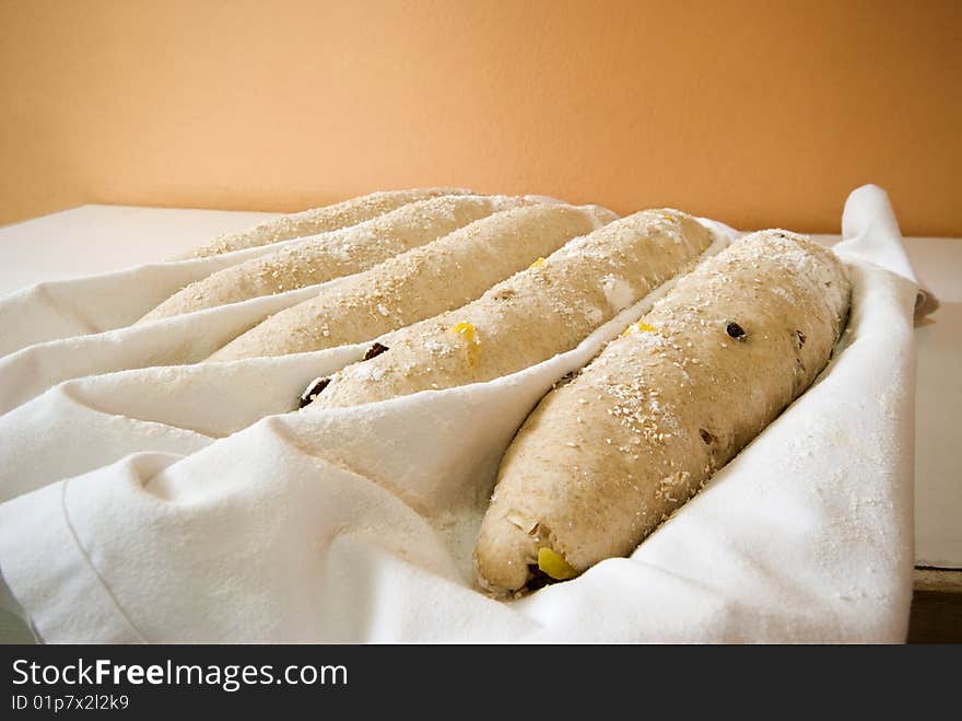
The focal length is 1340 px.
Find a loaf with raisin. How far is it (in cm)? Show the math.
Location: (528, 311)
Edges: (312, 406), (705, 229)
Span in the image = √((705 - 312)² + (406 - 229)²) = 431 px
Actual span ≈ 22.4 cm
Distance = focal length · actual span / span in the image = 1340 · 22.4 / 431 = 69.6 cm
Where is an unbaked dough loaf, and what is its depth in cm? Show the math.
Location: (420, 282)
Edges: (213, 358), (607, 210)
Span in the image = √((607 - 213)² + (358 - 210)²) = 421 px
Actual span ≈ 23.5 cm
Distance = focal length · actual span / span in the image = 1340 · 23.5 / 421 = 74.8 cm
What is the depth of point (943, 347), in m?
0.836
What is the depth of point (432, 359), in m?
0.637
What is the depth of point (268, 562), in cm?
51.0
